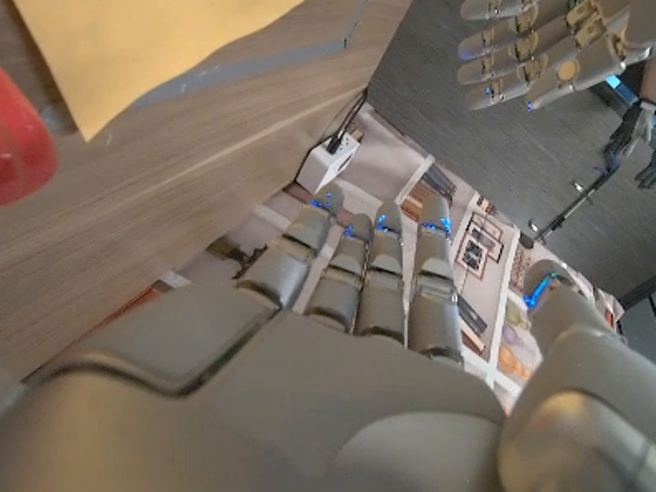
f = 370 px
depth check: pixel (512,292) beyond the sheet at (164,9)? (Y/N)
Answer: Y.
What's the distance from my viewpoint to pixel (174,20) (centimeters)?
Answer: 23.8
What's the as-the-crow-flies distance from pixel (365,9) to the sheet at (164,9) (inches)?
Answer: 12.7
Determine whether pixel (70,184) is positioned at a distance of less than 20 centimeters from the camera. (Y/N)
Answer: N.
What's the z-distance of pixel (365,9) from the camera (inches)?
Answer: 18.6
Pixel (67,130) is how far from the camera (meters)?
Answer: 0.230
